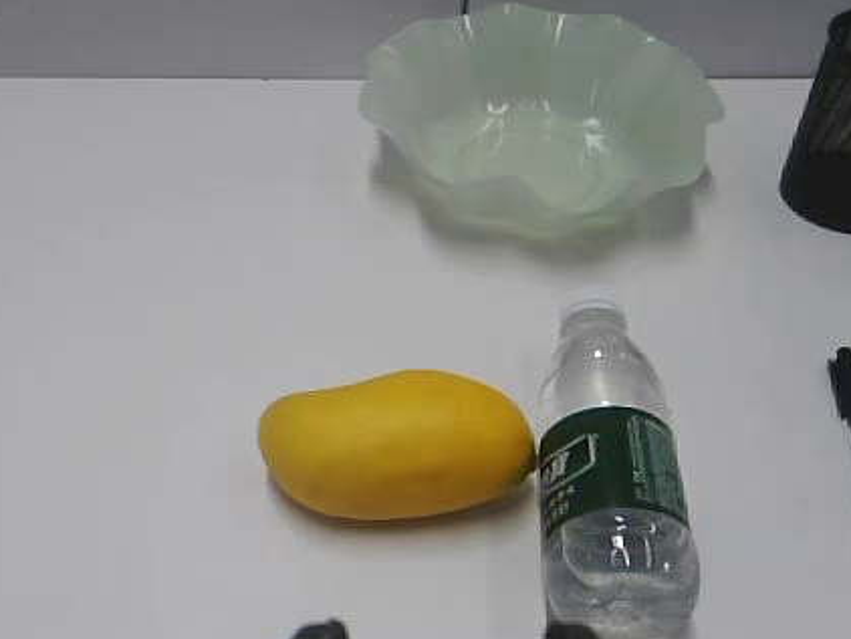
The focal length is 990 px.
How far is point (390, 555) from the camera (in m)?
0.43
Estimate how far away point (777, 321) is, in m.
0.54
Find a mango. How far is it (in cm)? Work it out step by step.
Location: (406, 444)
Opposite edges: (270, 475), (524, 420)
Apparent span = sqrt((524 - 270)^2 + (475 - 420)^2) = 260 px
Actual span: about 11.2 cm
Distance = focal length * actual span / apparent span = 990 * 11.2 / 260 = 42.6 cm
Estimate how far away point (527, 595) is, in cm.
41.8
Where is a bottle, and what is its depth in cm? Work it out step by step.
Location: (620, 561)
Opposite edges: (539, 476), (675, 457)
Apparent span = sqrt((675 - 539)^2 + (476 - 457)^2) = 137 px
Actual span: about 5.5 cm
Distance = focal length * actual span / apparent span = 990 * 5.5 / 137 = 39.7 cm
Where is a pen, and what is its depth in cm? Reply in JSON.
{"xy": [845, 369], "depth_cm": 50.4}
